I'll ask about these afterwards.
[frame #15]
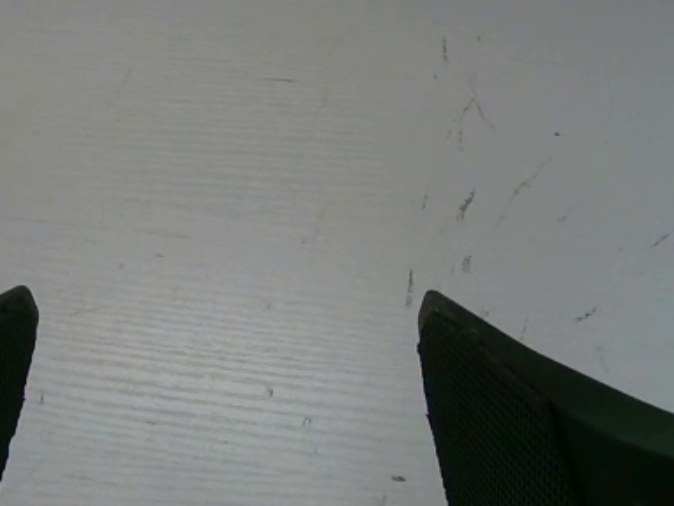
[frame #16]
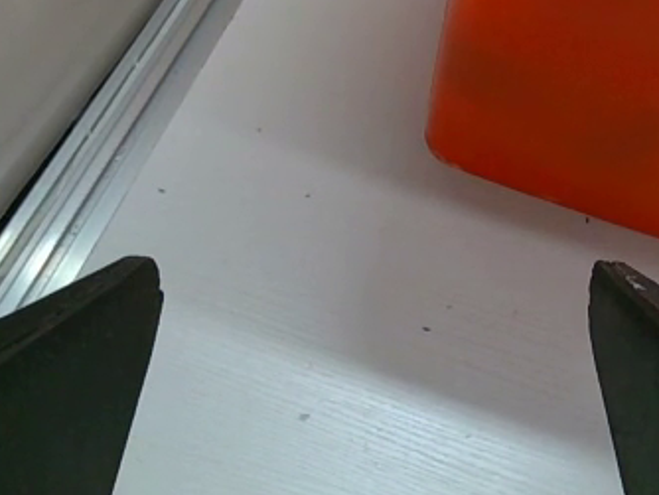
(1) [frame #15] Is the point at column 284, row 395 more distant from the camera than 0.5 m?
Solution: No.
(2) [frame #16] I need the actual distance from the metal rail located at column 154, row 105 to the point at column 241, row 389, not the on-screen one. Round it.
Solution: 0.23 m.
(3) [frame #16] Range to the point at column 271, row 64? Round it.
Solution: 0.56 m.
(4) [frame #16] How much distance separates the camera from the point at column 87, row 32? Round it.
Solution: 0.55 m.
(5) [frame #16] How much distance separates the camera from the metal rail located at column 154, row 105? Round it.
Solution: 0.56 m.
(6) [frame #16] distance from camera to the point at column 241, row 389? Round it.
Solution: 0.45 m.
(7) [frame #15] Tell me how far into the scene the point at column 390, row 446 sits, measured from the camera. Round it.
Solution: 0.24 m.
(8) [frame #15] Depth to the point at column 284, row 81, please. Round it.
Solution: 0.31 m.
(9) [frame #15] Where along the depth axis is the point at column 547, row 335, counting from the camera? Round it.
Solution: 0.26 m.
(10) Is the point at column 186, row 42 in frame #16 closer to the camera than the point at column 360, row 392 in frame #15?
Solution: No.
